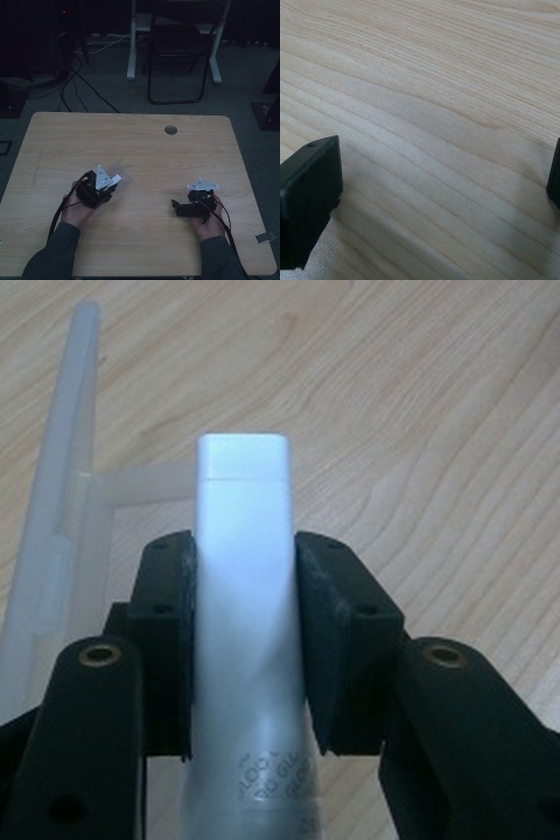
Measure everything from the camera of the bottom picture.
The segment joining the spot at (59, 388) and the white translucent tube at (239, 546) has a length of 6 cm.
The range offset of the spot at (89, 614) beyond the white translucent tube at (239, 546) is 7 cm.
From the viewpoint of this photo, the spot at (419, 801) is 7 cm away.
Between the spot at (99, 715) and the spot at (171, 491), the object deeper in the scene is the spot at (171, 491).
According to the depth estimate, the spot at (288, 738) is 9 cm from the camera.
